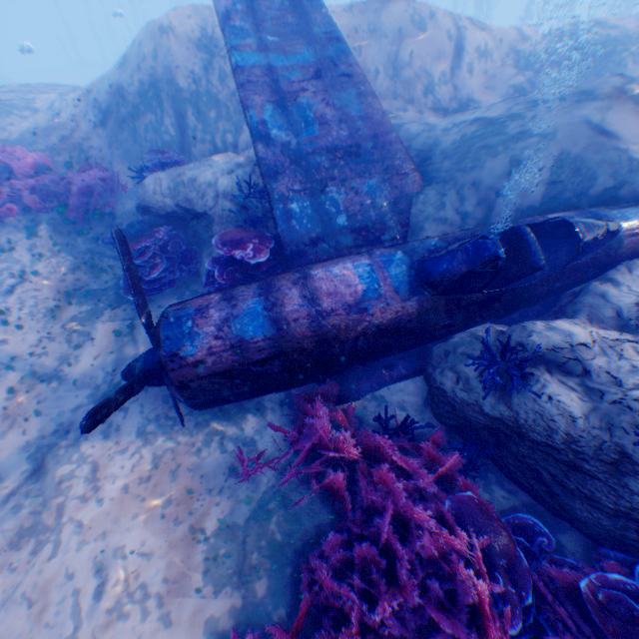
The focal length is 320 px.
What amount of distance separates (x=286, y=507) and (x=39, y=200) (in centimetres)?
845

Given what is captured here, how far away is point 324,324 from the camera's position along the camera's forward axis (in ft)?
11.5

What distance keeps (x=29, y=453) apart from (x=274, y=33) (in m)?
7.27

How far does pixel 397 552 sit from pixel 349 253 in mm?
3783

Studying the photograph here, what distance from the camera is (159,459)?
3934mm

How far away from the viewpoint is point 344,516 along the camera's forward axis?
3.49m

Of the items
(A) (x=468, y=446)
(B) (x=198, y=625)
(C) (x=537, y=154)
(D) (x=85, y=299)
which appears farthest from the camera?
(D) (x=85, y=299)

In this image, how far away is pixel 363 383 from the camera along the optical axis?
456 centimetres

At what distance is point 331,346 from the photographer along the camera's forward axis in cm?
360

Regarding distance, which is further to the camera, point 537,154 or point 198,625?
point 537,154

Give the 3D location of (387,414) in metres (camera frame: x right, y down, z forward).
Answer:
(0.93, 1.30, 4.35)

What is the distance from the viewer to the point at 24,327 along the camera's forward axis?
5527 millimetres

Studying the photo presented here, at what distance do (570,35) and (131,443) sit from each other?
471 inches

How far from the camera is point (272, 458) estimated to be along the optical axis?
390 cm

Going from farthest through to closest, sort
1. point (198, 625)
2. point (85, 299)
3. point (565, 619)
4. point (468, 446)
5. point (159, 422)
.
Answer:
point (85, 299)
point (159, 422)
point (468, 446)
point (198, 625)
point (565, 619)

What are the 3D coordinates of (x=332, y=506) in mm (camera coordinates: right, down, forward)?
(150, 2087, 3562)

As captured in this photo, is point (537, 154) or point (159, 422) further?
point (537, 154)

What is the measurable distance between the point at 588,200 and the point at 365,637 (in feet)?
18.7

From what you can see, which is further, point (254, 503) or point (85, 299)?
point (85, 299)

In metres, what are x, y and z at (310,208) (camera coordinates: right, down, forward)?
(-0.15, -1.75, 5.01)

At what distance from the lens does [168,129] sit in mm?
7730

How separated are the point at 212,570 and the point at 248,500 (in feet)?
2.21

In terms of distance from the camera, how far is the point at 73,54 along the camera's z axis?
76.6 metres
